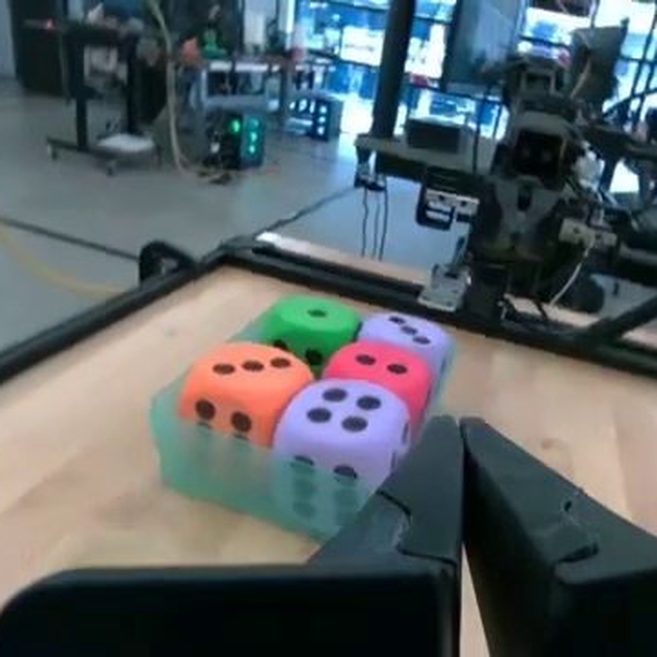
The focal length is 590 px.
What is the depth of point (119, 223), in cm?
333.8
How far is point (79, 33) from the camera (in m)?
4.076
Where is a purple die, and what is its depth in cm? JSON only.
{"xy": [345, 420], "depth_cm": 39.1}
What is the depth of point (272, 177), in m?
4.948
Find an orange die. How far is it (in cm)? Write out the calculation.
Position in the image: (249, 387)
Endpoints: (190, 368), (287, 404)
Size in the image = √((287 - 190)² + (404 - 368)²) = 103 px
True size ≈ 7.5 cm
Distance = focal length × true size / size in the image = 590 × 7.5 / 103 = 43.0 cm
